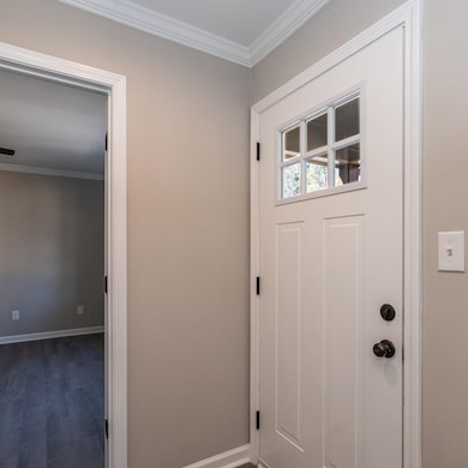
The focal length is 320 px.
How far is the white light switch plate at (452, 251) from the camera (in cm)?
101.9
